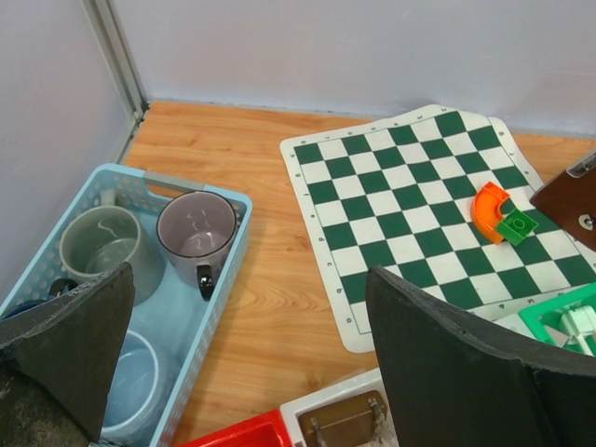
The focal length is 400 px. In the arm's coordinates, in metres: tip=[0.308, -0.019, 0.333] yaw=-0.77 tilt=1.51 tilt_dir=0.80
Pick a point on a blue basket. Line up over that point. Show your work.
Blue basket: at (172, 318)
Where the gripper would land: (268, 409)
Error right in the picture ≈ -0.112 m
Error up in the picture ≈ 0.114 m
Picture right, in the arm's axes = (cos(yaw), sin(yaw)) = (cos(-0.77), sin(-0.77)) = (0.718, -0.696)
Picture up, in the arm's axes = (-sin(yaw), cos(yaw)) = (0.696, 0.718)
Move = error right · picture right + error up · picture up = -0.112 · (0.718, -0.696) + 0.114 · (0.696, 0.718) = (-0.001, 0.160) m
Target = tip + move = (0.308, -0.019) + (-0.001, 0.160) = (0.307, 0.141) m
Length of the move = √((-0.001)² + 0.160²) = 0.160 m
Lined up before the move (within 0.02 m)? 0.160 ≥ 0.02, so no
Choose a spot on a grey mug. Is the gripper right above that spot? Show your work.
Grey mug: at (197, 219)
Where the gripper would land: (268, 409)
Error right in the picture ≈ -0.081 m
Error up in the picture ≈ 0.217 m
Picture right, in the arm's axes = (cos(yaw), sin(yaw)) = (cos(-0.77), sin(-0.77)) = (0.718, -0.696)
Picture up, in the arm's axes = (-sin(yaw), cos(yaw)) = (0.696, 0.718)
Move = error right · picture right + error up · picture up = -0.081 · (0.718, -0.696) + 0.217 · (0.696, 0.718) = (0.093, 0.212) m
Target = tip + move = (0.308, -0.019) + (0.093, 0.212) = (0.401, 0.193) m
Length of the move = √(0.093² + 0.212²) = 0.232 m
Lined up (within 0.02 m)? 0.232 ≥ 0.02, so no
